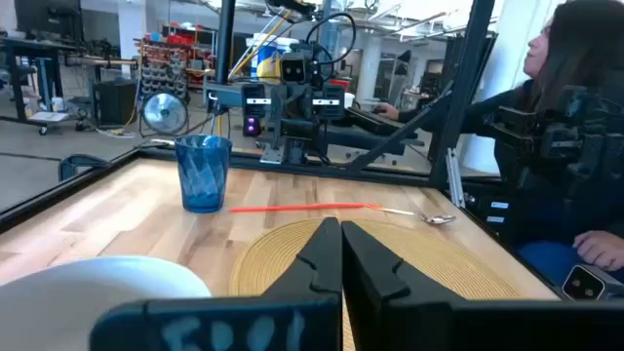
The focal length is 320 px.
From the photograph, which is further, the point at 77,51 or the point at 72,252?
the point at 77,51

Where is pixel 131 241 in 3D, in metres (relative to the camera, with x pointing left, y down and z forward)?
(0.195, 0.067, 0.333)

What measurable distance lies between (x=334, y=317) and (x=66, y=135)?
127.59 inches

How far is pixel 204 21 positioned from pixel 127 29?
2.973ft

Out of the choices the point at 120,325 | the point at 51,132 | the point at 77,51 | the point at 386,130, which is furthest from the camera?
the point at 77,51

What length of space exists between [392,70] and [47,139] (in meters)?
3.025

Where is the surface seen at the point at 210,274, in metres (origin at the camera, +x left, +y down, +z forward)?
(0.101, 0.093, 0.304)

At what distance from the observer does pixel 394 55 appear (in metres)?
3.087

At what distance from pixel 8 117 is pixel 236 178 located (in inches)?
134.80

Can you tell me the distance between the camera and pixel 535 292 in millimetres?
349

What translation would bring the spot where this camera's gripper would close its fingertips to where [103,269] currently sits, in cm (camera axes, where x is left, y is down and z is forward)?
(18.6, 5.7, 15.1)

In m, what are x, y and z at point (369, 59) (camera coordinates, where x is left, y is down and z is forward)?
(-0.534, -1.167, 3.105)

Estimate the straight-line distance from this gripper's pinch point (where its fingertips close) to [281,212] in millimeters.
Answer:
320

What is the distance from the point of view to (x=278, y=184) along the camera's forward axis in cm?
49.4

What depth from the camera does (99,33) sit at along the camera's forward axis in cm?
352.9

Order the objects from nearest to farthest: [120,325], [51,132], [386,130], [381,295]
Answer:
[120,325] → [381,295] → [386,130] → [51,132]

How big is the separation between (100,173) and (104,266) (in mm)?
246

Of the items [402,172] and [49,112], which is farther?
[49,112]

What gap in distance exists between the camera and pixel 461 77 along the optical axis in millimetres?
675

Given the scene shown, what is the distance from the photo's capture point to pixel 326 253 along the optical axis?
7.8 centimetres

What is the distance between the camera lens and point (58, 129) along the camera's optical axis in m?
2.623

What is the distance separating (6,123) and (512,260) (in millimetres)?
3590

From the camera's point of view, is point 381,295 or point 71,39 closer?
point 381,295

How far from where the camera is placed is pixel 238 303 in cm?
3.6

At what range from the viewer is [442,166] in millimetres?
677

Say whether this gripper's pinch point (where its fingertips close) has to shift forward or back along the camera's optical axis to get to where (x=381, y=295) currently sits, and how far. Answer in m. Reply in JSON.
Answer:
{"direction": "back", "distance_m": 0.048}

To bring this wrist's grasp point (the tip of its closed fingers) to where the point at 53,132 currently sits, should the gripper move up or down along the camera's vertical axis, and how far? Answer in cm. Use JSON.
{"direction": "up", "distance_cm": 39.9}
